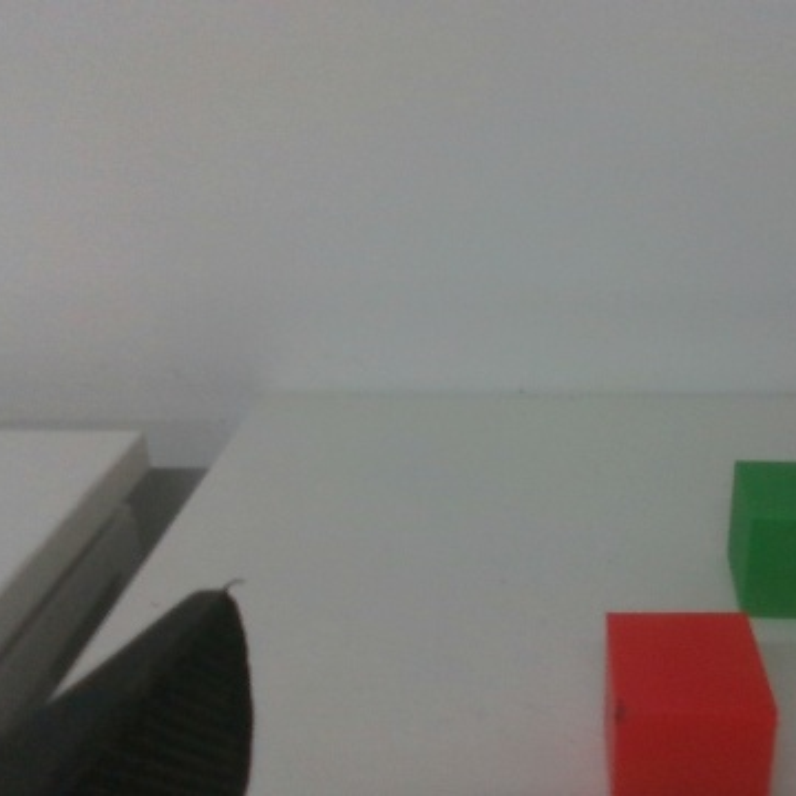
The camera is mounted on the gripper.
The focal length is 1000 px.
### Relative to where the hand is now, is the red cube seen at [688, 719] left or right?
right

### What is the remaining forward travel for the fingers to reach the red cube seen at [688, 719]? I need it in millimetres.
145 mm

